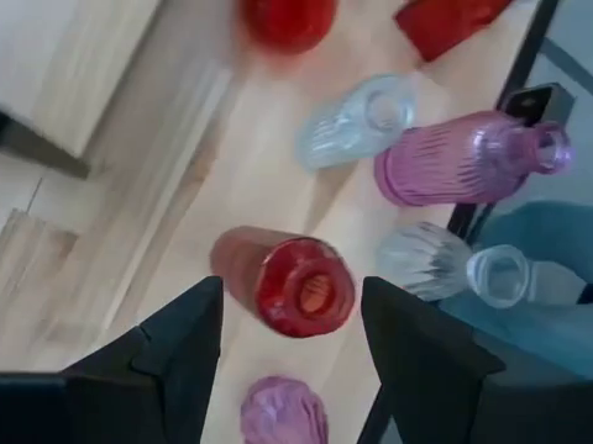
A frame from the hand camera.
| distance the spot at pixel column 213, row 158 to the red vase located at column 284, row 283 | 14.1 cm. |
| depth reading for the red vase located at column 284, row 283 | 18.7 cm. |
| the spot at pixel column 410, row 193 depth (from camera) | 31.9 cm. |
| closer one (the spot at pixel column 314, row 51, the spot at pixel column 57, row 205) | The spot at pixel column 57, row 205. |
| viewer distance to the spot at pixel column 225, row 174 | 29.5 cm. |
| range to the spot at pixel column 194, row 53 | 28.3 cm. |
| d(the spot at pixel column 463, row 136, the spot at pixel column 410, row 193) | 6.5 cm. |
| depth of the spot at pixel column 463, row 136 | 26.7 cm. |
